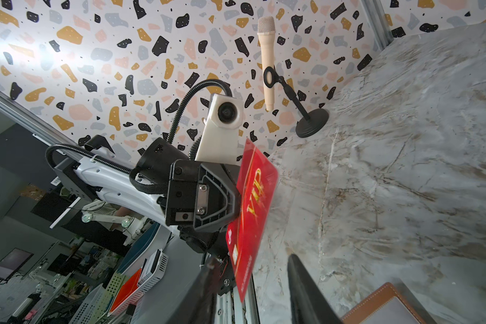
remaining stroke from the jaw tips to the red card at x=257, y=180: 26 mm.
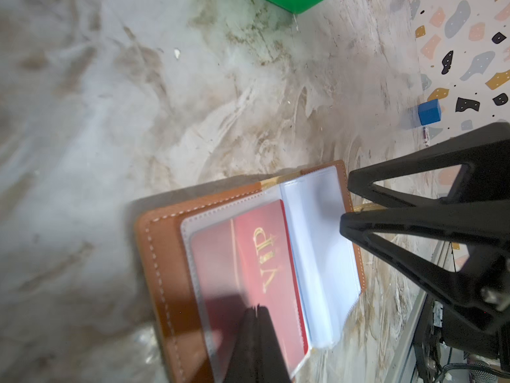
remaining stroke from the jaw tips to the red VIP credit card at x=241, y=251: 13 mm.
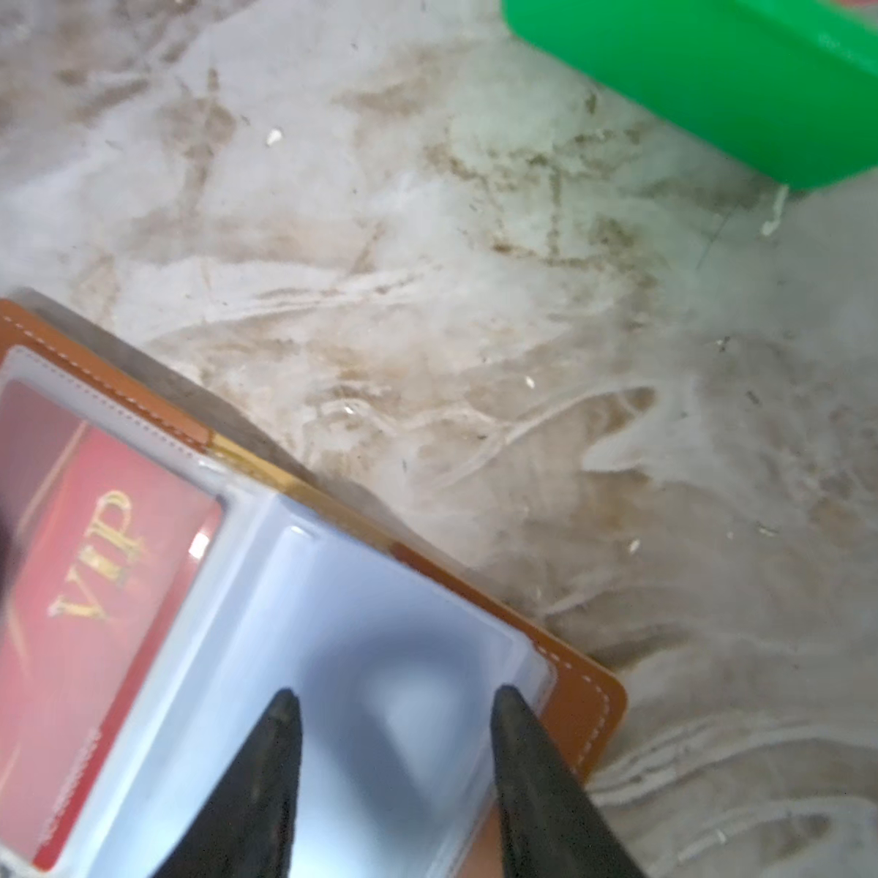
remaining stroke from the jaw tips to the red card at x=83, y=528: 22 mm.
